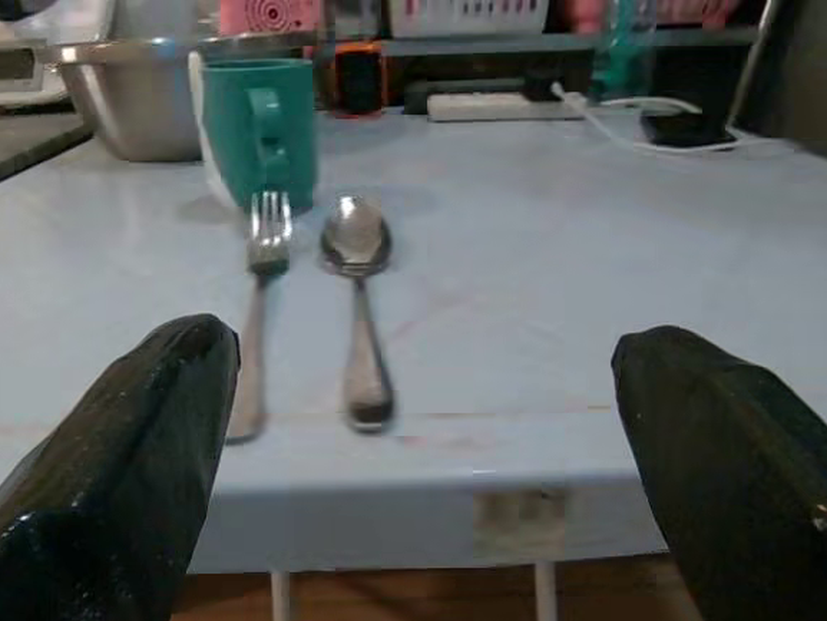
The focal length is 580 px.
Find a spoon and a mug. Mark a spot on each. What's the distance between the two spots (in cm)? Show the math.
Spoon: pixel (357, 237), depth ≈ 32.1 cm
Mug: pixel (252, 103), depth ≈ 35.1 cm
Difference in the image plane ≈ 10.7 cm
Depth difference = 35.1 − 32.1 = 3.0 cm
Total distance = √(difference in the image plane² + depth difference²) = √(10.7² + 3.0²) = 11.1 cm
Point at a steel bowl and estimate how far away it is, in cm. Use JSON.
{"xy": [128, 86], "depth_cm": 52.9}
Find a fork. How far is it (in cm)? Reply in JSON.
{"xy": [271, 214], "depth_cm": 35.8}
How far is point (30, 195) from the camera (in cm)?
48.6
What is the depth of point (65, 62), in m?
0.531
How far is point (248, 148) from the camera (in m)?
0.368
